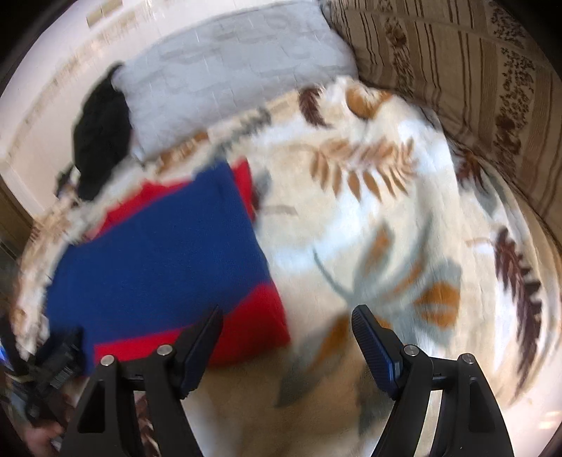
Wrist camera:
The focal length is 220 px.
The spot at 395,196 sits 8 inches from the camera.
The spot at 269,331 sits 5 inches from the camera.
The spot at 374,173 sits 8 inches from the camera.
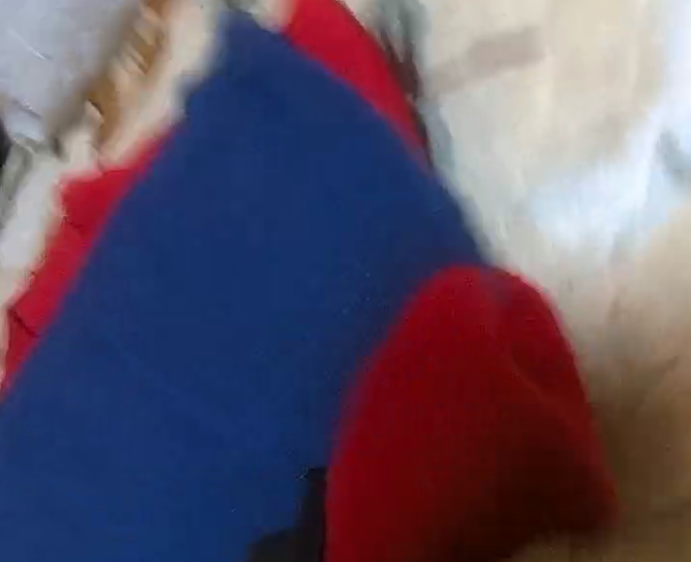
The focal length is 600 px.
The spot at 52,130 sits 17 inches from the camera.
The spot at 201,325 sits 7 inches from the camera.
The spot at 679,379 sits 4 inches from the camera.
